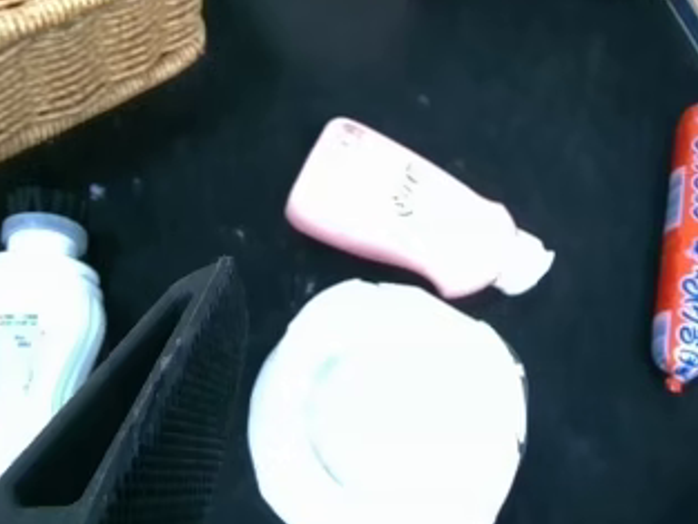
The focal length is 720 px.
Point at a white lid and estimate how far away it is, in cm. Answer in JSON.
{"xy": [389, 422], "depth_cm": 25.6}
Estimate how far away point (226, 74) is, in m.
0.325
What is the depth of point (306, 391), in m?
0.246
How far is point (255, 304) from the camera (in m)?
0.288
